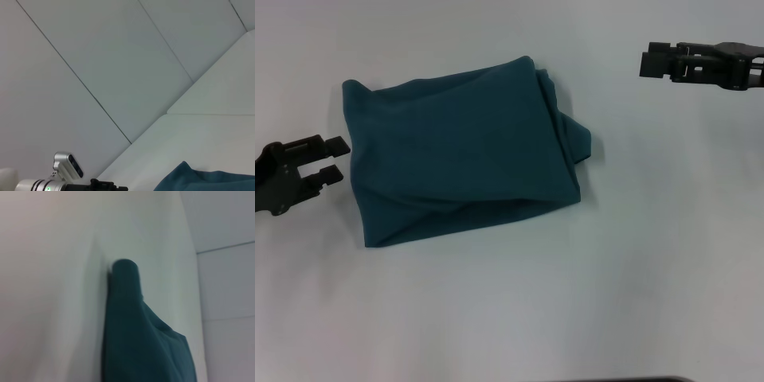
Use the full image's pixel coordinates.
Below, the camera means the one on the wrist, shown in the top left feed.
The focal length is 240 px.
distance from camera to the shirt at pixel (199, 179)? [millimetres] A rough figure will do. 504 millimeters
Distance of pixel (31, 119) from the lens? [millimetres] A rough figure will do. 804 millimeters
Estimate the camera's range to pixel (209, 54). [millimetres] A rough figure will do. 1114 millimeters
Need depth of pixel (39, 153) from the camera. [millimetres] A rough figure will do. 809 millimeters
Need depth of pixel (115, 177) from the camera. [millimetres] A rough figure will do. 779 millimeters
